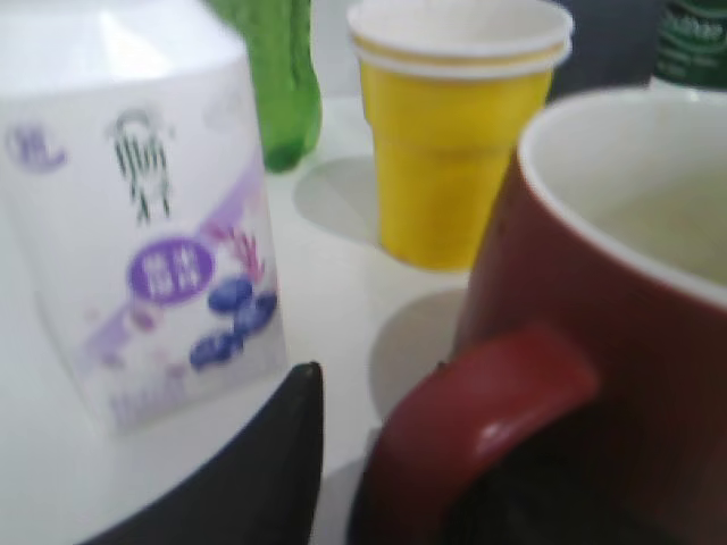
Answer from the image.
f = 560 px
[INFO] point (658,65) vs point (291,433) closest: Point (291,433)
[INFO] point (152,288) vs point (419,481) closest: Point (419,481)
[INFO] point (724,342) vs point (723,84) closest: Point (724,342)
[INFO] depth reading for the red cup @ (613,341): 7.8 centimeters
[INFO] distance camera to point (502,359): 8.6 centimeters
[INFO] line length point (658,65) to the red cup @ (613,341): 25.4 centimeters
